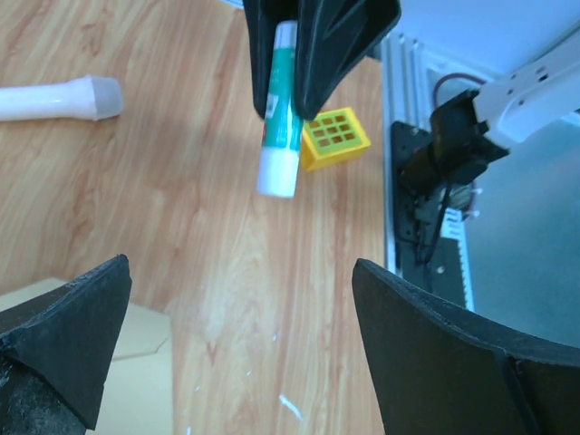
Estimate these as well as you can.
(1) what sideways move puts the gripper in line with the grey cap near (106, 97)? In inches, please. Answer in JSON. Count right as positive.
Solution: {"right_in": -5.9}
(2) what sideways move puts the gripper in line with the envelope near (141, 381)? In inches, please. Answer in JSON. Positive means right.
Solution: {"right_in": -3.8}
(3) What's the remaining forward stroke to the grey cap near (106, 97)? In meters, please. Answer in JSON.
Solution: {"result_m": 0.293}
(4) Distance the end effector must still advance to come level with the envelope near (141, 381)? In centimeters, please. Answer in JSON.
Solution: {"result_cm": 3.3}
